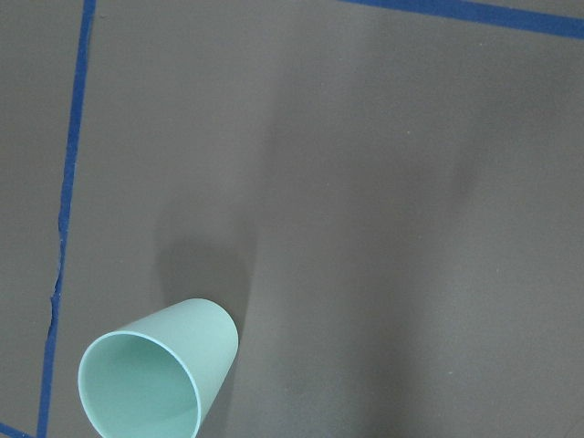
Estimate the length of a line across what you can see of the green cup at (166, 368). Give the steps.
Actual span ≈ 8.7 cm
Opposite edges: (79, 368), (229, 368)
Apparent span = 229 - 79 = 150 px
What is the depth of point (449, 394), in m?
0.272
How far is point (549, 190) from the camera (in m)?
0.240
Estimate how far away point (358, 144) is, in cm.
26.2
